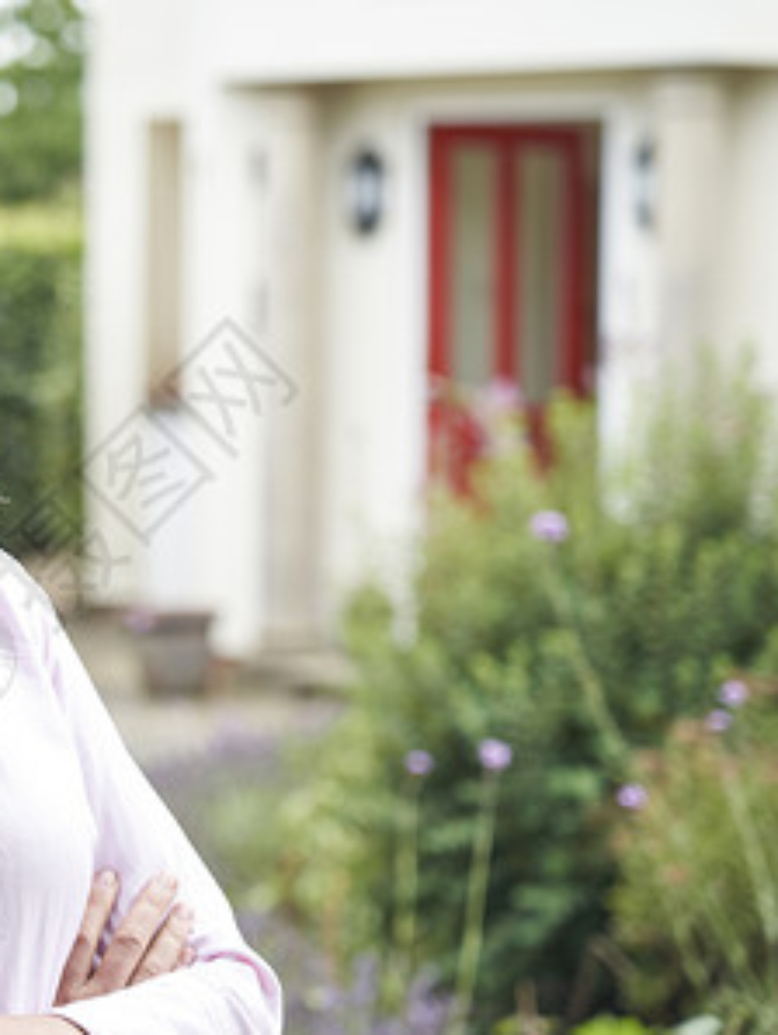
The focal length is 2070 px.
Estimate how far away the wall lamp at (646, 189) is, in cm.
867.2
